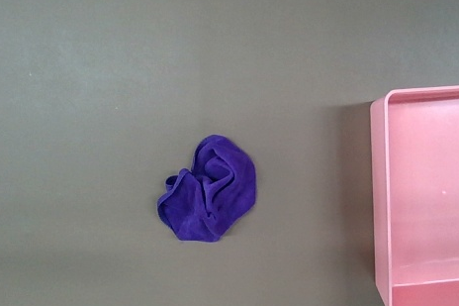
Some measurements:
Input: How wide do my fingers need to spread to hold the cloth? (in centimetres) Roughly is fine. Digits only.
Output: 11
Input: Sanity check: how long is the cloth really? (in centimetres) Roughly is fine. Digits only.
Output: 16
